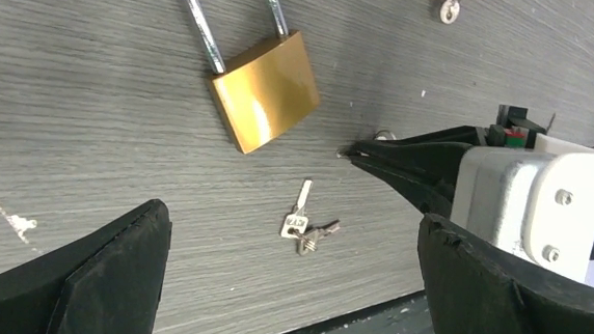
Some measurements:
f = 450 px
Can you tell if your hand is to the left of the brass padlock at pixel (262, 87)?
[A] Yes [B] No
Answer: B
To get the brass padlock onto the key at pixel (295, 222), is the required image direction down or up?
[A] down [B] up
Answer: A
